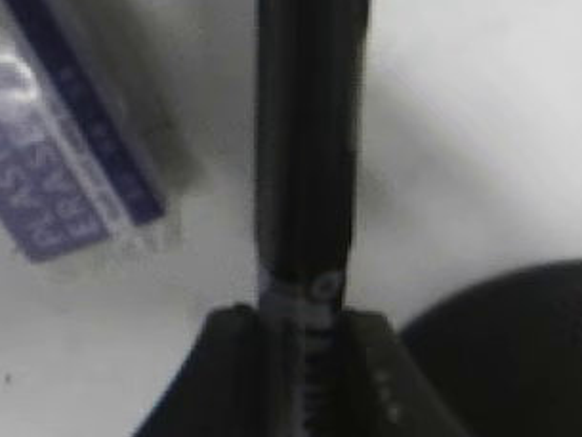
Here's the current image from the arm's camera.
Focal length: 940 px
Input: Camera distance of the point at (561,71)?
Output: 13.0 centimeters
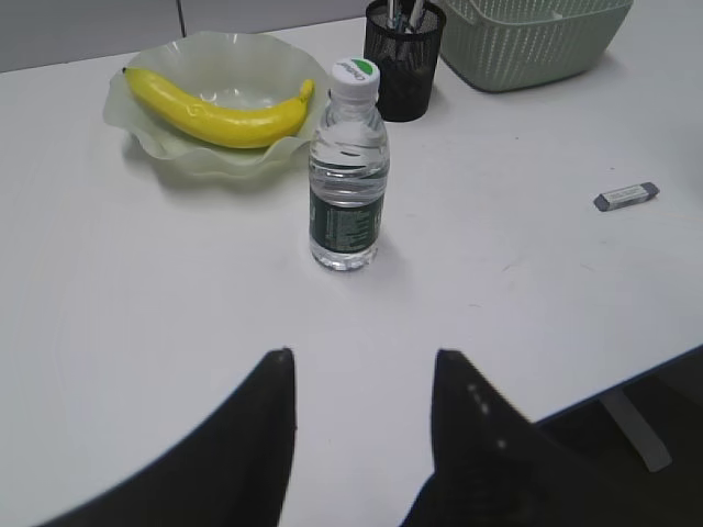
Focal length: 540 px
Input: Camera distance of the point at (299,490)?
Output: 33.1 centimeters
